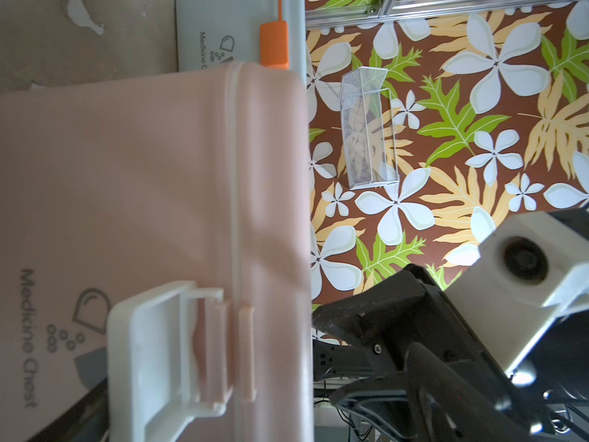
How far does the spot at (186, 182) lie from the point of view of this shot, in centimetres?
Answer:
Approximately 9.0 centimetres.
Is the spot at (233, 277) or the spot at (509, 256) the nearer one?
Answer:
The spot at (233, 277).
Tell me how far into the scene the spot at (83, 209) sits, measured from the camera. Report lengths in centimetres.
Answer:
Approximately 9.4 centimetres.
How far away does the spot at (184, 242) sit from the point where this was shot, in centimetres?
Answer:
Approximately 9.0 centimetres.
